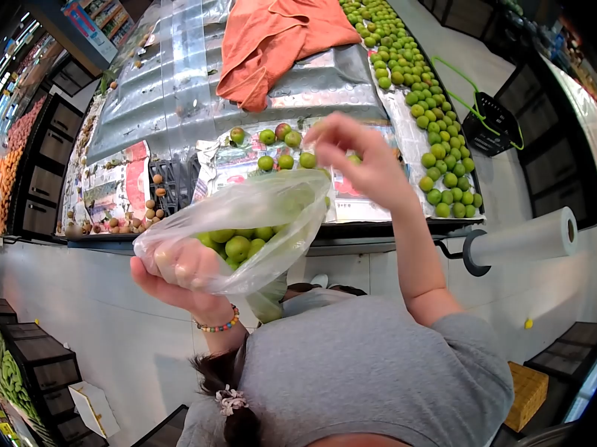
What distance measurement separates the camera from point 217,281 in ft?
0.63

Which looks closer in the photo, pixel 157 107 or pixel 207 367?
pixel 207 367

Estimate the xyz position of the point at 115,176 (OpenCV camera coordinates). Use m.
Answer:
(-0.584, -0.152, 0.553)

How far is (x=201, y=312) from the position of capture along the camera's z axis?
0.22m

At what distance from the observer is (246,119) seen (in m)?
0.52

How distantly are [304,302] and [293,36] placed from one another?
2.049 ft

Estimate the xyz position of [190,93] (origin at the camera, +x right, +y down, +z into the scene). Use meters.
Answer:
(-0.281, -0.346, 0.487)

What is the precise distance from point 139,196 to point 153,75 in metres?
0.38

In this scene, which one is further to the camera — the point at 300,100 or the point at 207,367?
the point at 300,100

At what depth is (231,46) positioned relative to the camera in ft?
1.46

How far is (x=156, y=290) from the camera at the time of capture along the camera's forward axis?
0.587 ft

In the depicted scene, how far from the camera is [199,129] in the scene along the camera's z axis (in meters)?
0.52

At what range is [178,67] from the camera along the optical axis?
1.502 ft

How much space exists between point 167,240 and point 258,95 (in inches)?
16.37

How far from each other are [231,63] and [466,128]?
72.29 inches

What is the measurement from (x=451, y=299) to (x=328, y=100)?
1.656ft

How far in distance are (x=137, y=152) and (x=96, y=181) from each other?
22.4 cm

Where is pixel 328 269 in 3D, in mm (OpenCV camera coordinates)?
(193, 298, 1463)

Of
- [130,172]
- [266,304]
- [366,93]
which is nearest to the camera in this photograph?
[266,304]

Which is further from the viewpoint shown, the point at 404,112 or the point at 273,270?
the point at 404,112

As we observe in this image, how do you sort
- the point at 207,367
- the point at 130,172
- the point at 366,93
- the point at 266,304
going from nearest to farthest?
the point at 207,367 → the point at 266,304 → the point at 366,93 → the point at 130,172

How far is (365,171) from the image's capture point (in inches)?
8.03

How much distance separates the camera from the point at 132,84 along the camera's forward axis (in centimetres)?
47.2
